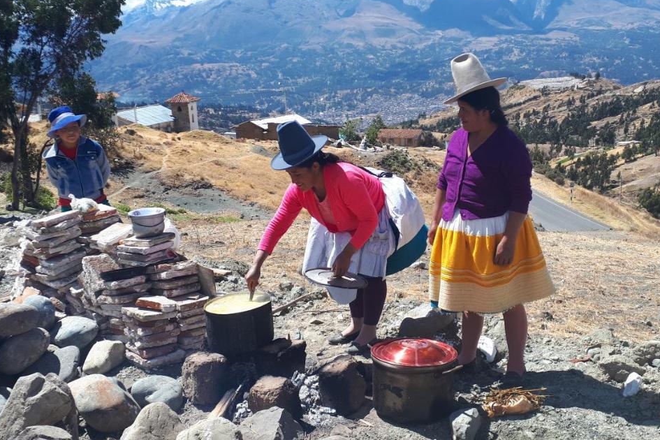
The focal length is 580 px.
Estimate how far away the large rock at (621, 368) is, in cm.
394.3
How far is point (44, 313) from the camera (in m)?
4.61
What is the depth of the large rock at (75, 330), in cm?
463.3
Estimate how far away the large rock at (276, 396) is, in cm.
356.8
